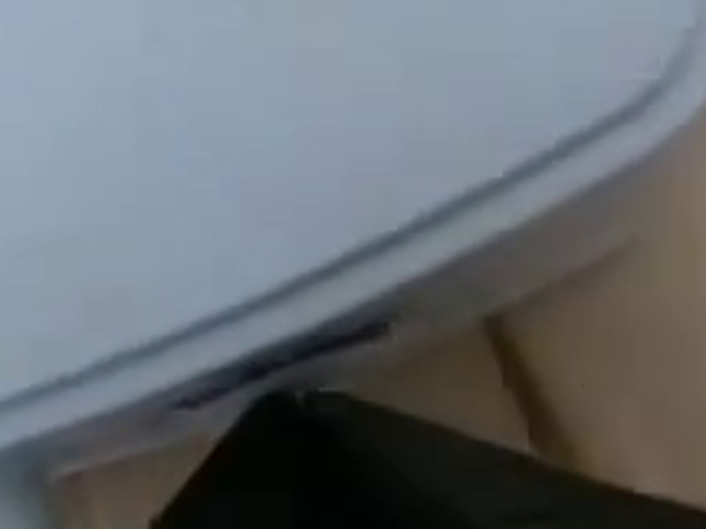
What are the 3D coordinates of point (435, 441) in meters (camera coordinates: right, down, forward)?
(0.006, 0.015, 0.091)

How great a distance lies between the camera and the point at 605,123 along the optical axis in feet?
0.258

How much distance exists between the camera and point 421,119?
3.12 inches

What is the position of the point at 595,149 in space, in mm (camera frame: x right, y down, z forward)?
(17, -8, 79)

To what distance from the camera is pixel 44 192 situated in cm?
8.1

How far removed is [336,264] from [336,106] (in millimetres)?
12

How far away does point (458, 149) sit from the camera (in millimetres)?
79

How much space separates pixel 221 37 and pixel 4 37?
0.059ft

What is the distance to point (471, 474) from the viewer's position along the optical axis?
0.086m

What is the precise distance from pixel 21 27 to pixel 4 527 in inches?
1.72

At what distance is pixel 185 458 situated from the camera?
0.113 metres

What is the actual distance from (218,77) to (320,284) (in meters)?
0.018

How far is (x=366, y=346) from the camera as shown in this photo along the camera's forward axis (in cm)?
9.7

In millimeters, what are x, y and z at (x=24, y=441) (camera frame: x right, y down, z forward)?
(-26, 14, 82)

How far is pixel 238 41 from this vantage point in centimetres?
8.1

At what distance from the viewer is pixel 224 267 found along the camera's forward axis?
0.079 metres

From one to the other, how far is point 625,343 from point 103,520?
5.7 cm

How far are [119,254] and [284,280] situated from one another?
0.042 ft
